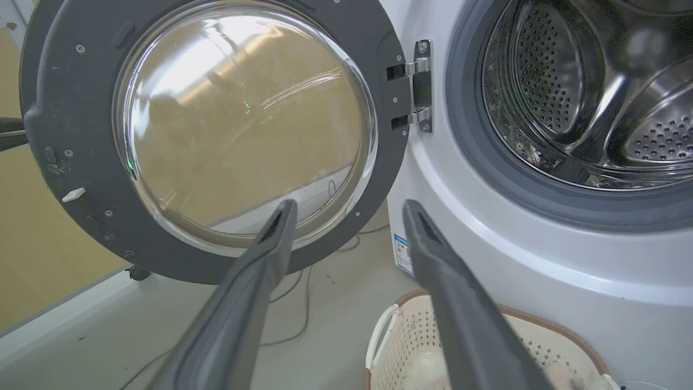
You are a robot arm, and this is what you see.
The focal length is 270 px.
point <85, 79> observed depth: 25.5 cm
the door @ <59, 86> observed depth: 24.9 cm
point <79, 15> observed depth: 23.5 cm
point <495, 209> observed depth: 42.9 cm
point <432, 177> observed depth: 49.5 cm
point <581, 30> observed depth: 52.6 cm
